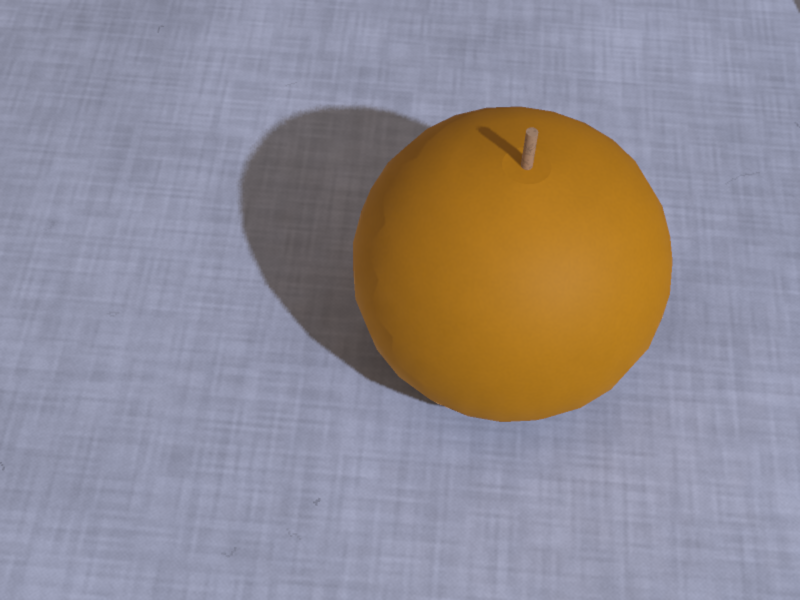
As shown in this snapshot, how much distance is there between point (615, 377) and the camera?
0.30 m

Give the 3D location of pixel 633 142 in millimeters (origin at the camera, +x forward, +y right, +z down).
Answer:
(384, 66, -44)

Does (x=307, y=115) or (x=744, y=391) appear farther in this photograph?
(x=307, y=115)

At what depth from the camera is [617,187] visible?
0.951 feet

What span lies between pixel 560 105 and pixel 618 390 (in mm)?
97

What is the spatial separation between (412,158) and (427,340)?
0.133ft

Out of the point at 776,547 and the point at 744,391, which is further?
the point at 744,391

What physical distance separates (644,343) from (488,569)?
0.06 m

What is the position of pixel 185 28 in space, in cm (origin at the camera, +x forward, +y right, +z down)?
(40.5, -6.4, -8.1)

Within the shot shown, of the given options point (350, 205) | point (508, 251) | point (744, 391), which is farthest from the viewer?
point (350, 205)

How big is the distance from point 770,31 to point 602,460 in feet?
0.54

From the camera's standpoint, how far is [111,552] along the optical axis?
304 millimetres

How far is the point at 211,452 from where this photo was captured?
0.32m

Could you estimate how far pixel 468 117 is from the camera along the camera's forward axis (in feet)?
0.99

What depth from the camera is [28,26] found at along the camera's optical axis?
403mm

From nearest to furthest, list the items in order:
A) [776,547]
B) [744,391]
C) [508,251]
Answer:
[508,251] < [776,547] < [744,391]

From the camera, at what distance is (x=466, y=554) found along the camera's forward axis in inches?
12.07

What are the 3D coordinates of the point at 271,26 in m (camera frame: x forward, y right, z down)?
(0.407, -0.038, -0.082)

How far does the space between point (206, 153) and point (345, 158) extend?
3.8 centimetres

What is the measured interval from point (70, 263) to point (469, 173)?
0.12 m

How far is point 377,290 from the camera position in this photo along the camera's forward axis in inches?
11.60

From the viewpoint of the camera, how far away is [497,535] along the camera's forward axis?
310 millimetres

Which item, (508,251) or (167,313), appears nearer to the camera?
(508,251)
